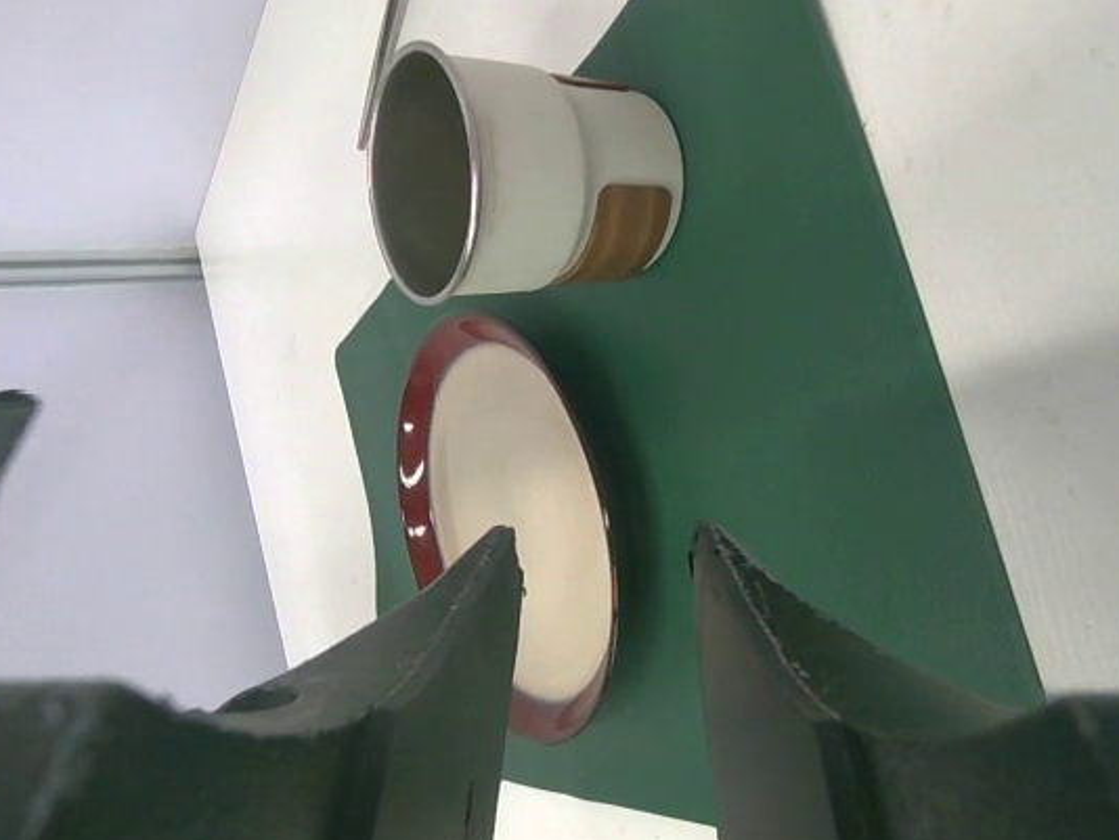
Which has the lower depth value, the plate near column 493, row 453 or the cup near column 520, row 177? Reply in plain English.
The nearer one is the cup.
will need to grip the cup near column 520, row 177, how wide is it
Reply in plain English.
6.7 centimeters or so.
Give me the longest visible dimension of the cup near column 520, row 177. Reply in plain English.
It measures roughly 10.6 centimeters.
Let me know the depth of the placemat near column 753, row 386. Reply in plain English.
Its depth is about 26.6 centimeters.
